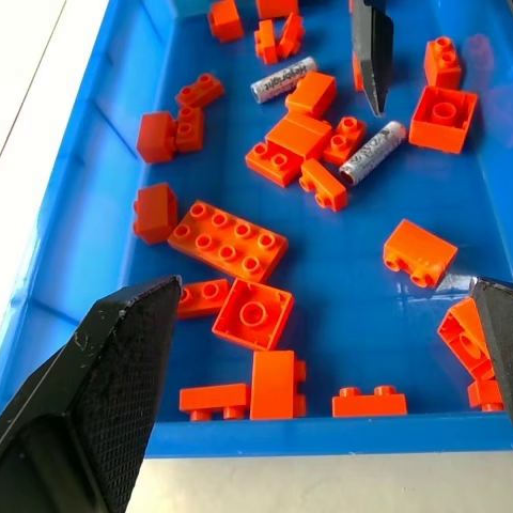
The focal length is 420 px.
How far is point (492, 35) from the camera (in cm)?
20.8
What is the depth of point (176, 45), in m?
0.314
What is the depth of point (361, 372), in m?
0.185
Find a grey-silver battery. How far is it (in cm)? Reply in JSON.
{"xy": [368, 157], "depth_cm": 22.5}
